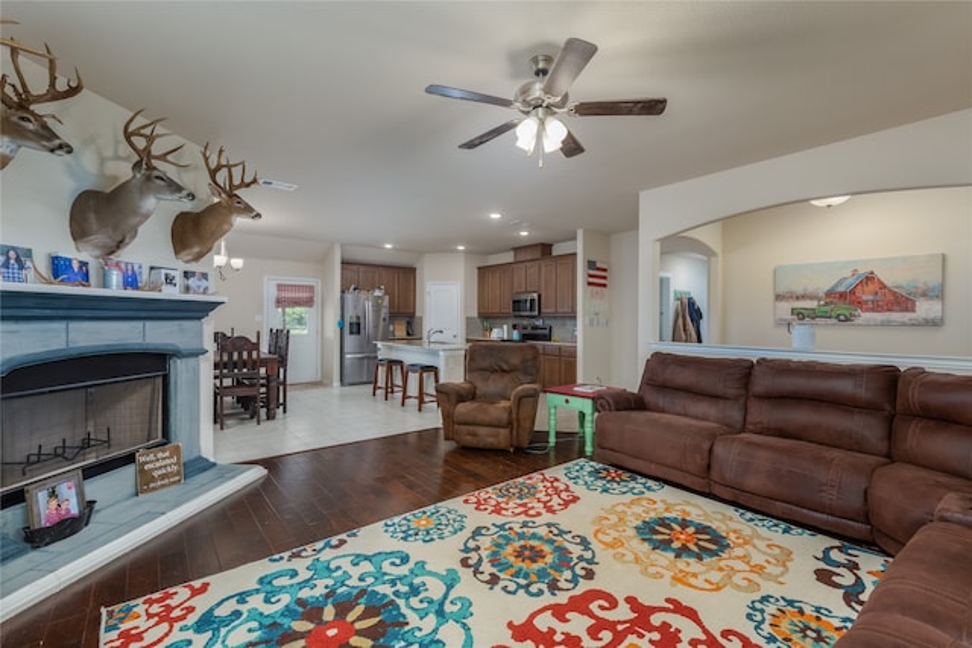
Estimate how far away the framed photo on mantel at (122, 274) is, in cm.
267.2
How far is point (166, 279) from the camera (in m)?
2.969
